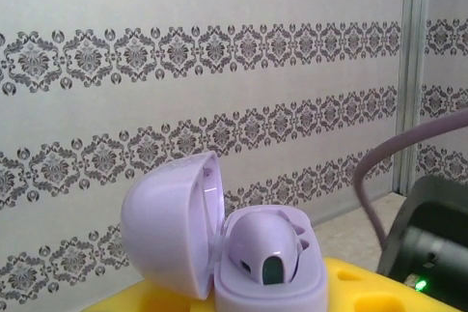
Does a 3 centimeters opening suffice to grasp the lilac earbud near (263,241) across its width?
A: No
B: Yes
B: Yes
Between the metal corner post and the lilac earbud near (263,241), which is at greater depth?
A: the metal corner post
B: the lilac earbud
A: the metal corner post
